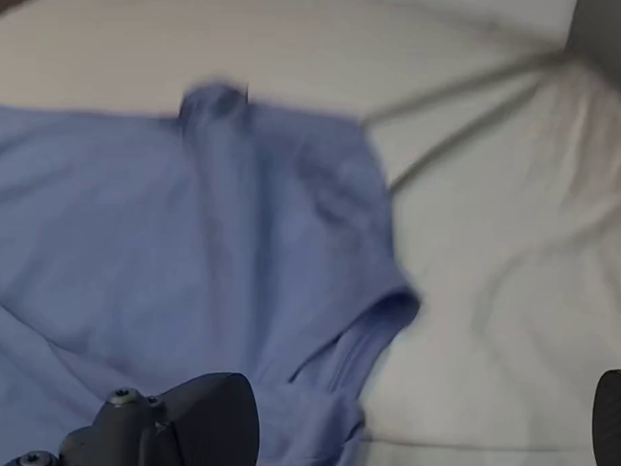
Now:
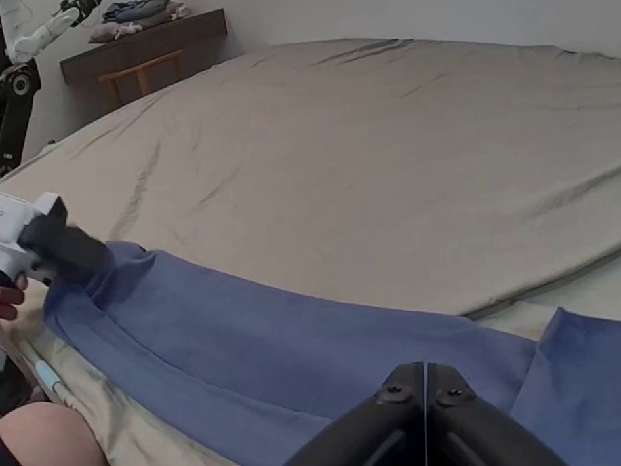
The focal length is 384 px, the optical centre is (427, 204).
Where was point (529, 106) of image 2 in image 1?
[270, 47]
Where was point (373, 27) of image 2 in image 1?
out of view
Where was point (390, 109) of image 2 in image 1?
[112, 55]
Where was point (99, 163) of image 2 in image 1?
out of view
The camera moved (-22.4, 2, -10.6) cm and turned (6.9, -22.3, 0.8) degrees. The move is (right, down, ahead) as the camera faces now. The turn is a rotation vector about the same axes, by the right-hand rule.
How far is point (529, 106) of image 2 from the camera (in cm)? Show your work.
In image 1: (270, 47)
Lens distortion: too large to triangulate
Estimated depth ≈ 73.5 cm
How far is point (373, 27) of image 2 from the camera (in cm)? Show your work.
In image 1: out of view, so can't triangulate
Estimated depth ≈ 145.4 cm
